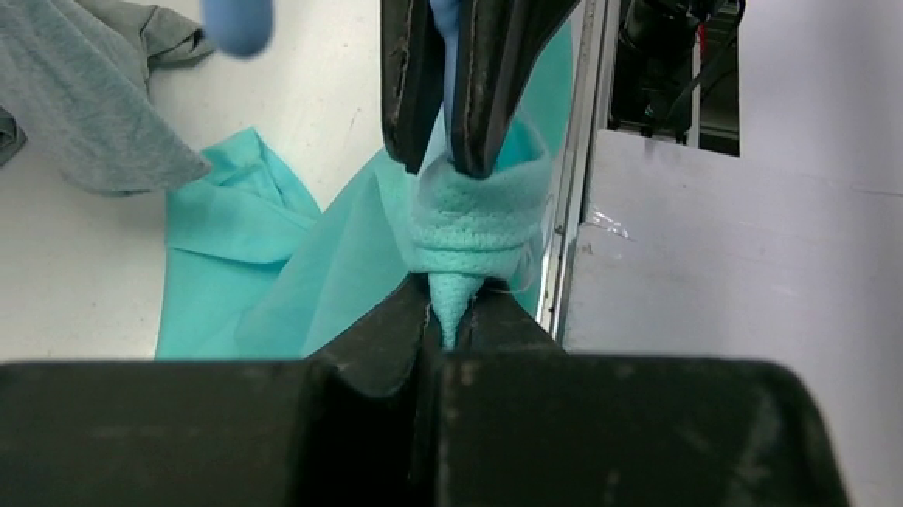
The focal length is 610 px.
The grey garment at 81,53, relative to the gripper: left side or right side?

The answer is left.

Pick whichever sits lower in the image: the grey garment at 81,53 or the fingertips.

The fingertips are lower in the image.

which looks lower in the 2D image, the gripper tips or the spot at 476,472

In the 2D image, the spot at 476,472 appears lower than the gripper tips.

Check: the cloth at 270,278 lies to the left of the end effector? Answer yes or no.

Yes.

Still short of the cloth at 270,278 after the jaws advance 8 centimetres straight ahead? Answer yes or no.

Yes.

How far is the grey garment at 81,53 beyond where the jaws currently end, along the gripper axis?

176 millimetres in the pointing direction.

